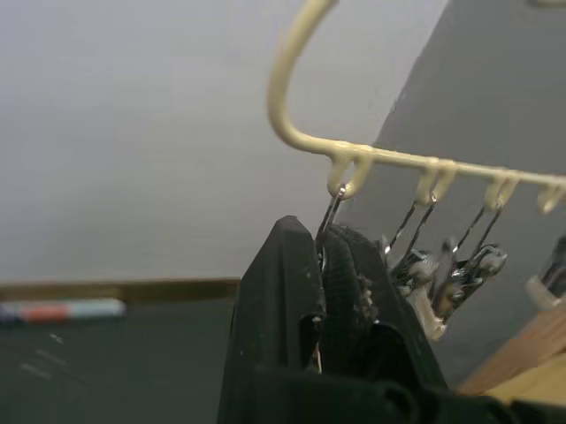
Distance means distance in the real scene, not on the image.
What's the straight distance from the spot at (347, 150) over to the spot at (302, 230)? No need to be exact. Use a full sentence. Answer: The spot at (347, 150) and the spot at (302, 230) sit about 3 cm from each other.
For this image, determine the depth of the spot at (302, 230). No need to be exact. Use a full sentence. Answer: Relative to the camera, the spot at (302, 230) sits at a depth of 8 cm.
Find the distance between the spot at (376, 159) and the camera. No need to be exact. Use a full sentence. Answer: The camera is separated from the spot at (376, 159) by 11 cm.
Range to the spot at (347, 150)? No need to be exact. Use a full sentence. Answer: The estimated depth of the spot at (347, 150) from the camera is 10 cm.
